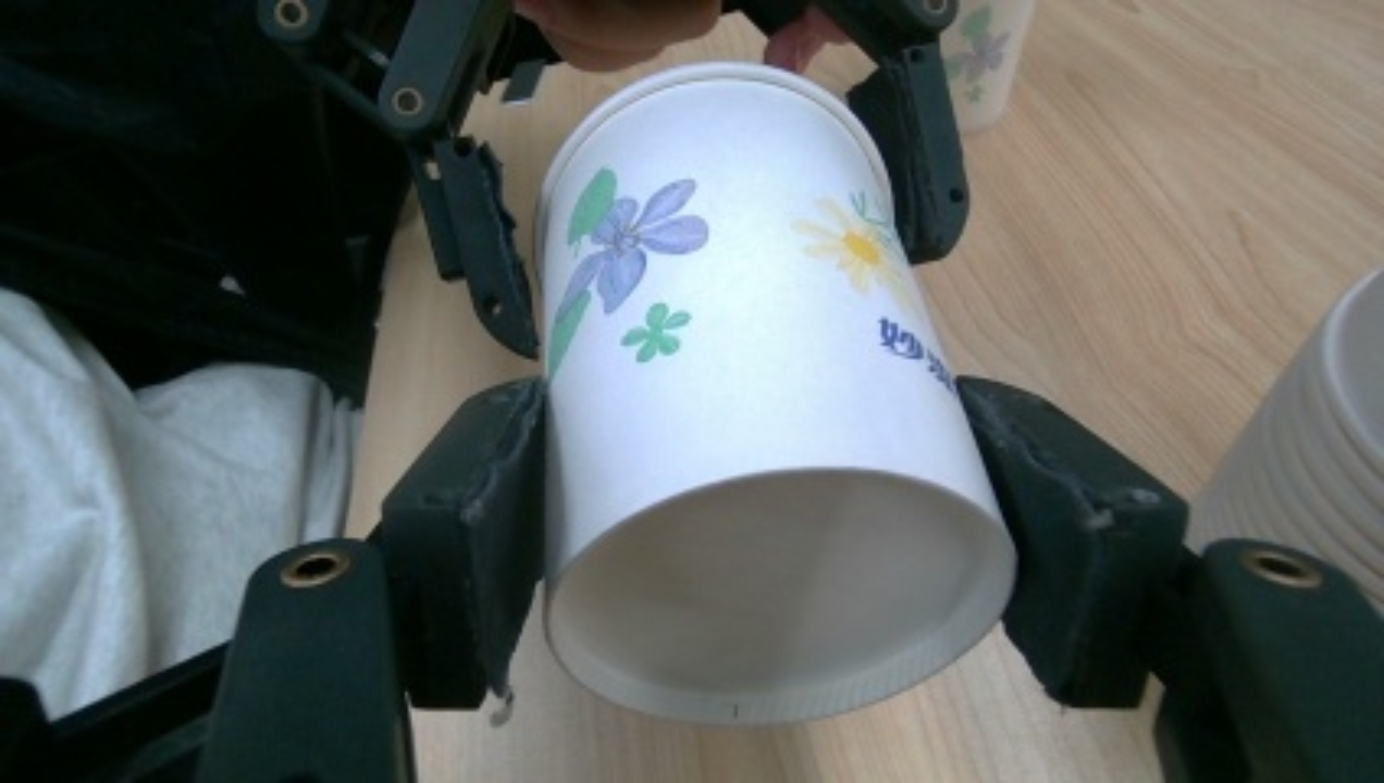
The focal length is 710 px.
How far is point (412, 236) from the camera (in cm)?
37.2
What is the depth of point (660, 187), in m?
0.091
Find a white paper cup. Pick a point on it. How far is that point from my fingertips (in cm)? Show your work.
Where the fingertips would meet: at (746, 432), depth ~ 11.2 cm
White paper cup: at (781, 552), depth ~ 7.2 cm
Ahead = object depth - fingertip depth = 7.2 - 11.2 = -4.0 cm
Right of the fingertips ~ 0.0 cm
Down from the fingertips ~ 1.0 cm
Straight-line distance = sqrt(ahead**2 + right**2 + down**2) = sqrt((-4.0)**2 + 0.0**2 + 1.0**2) = 4.1 cm
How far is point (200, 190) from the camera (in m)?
0.337
